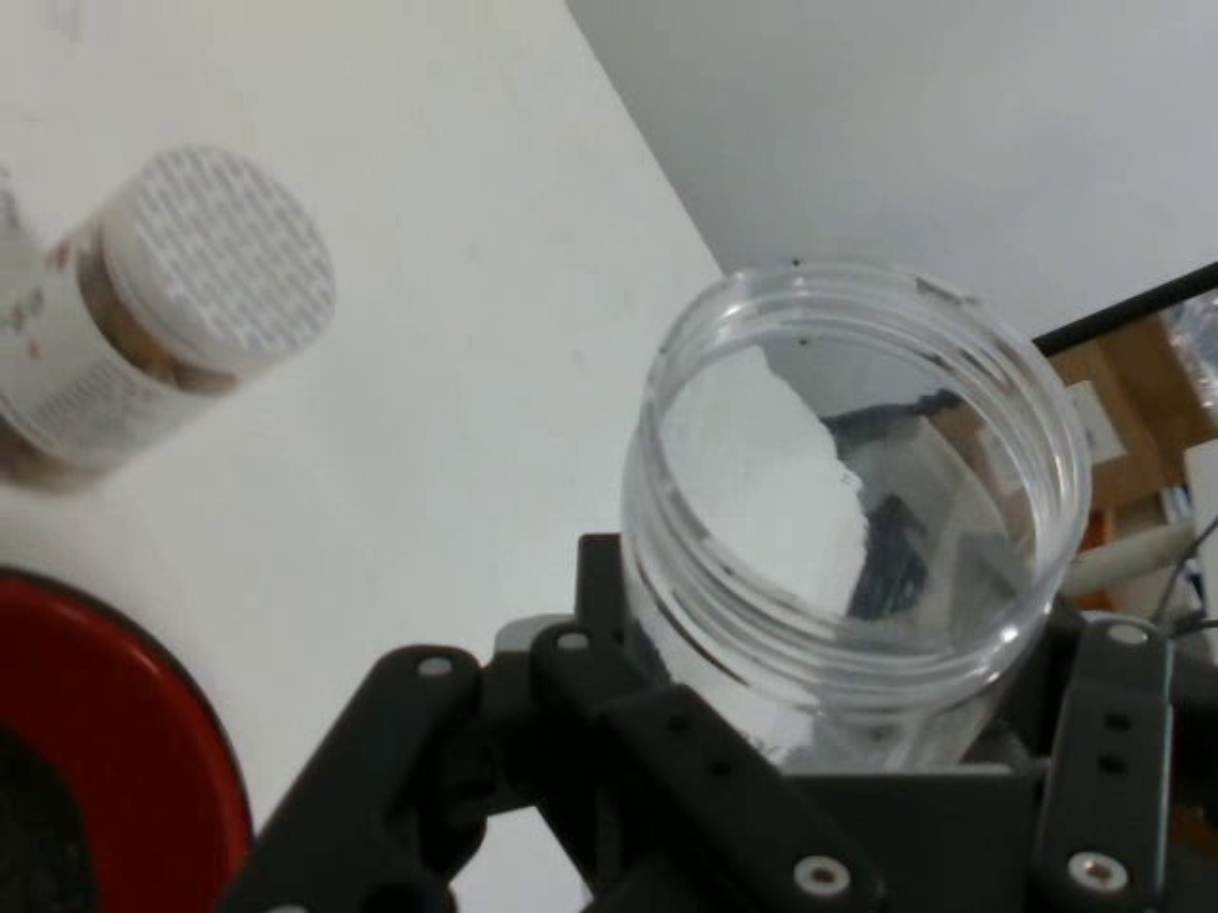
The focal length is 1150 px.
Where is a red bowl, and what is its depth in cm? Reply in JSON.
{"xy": [96, 695], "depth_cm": 33.0}
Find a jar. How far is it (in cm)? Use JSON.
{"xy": [196, 280], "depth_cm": 31.2}
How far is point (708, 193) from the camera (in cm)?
120.3
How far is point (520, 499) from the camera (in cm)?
56.8
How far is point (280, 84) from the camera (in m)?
0.54
